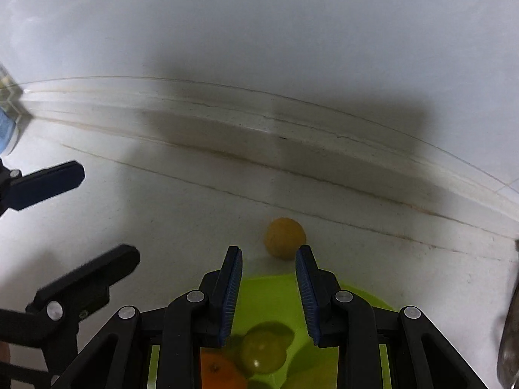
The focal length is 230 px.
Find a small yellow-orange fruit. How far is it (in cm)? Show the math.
Position in the image: (285, 238)
Edge pixels: (271, 255), (296, 221)
Apparent size = sqrt((296 - 271)^2 + (255 - 221)^2) = 42 px
Actual size ≈ 2.7 cm
Depth = focal length * actual size / apparent size = 230 * 2.7 / 42 = 14.8 cm
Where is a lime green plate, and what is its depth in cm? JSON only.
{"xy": [265, 293], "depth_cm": 12.8}
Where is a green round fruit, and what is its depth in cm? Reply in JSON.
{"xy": [263, 351], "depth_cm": 11.0}
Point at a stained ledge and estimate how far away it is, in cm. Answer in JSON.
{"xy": [227, 126], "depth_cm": 14.3}
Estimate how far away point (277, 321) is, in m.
0.13
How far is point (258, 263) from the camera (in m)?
0.15
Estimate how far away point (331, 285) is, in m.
0.09
